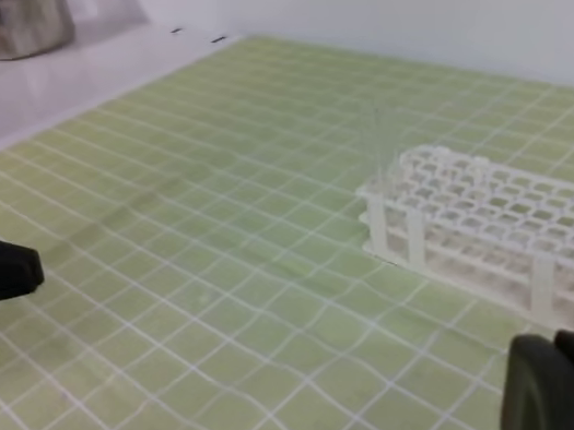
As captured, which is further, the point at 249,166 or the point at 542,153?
the point at 249,166

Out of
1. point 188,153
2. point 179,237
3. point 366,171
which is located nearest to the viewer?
point 179,237

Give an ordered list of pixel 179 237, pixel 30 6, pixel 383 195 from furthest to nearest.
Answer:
pixel 30 6 > pixel 179 237 > pixel 383 195

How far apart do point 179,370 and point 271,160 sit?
0.353 meters

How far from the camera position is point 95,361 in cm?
55.2

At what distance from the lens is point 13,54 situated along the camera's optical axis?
142.5 centimetres

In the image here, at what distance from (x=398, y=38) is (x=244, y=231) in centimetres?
50.4

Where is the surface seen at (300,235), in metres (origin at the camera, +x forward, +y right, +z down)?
(0.668, 0.013, 0.020)

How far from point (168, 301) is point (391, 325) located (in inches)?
8.13

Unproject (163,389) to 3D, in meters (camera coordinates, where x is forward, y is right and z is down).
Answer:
(0.512, -0.095, 0.135)

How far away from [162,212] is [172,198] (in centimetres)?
3.1

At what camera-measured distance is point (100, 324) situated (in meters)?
0.593

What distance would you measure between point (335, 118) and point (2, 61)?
34.27 inches

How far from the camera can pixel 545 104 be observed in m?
0.835

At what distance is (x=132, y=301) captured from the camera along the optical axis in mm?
615

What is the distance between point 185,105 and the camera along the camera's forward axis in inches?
40.14

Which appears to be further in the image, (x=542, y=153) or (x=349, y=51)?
(x=349, y=51)

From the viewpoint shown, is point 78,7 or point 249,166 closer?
point 249,166

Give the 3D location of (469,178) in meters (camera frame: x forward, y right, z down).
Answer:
(0.600, 0.164, -0.033)

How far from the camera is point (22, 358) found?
57.0 cm

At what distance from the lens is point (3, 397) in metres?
0.531

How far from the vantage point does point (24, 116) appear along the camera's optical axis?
3.665 feet

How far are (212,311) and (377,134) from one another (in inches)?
14.02
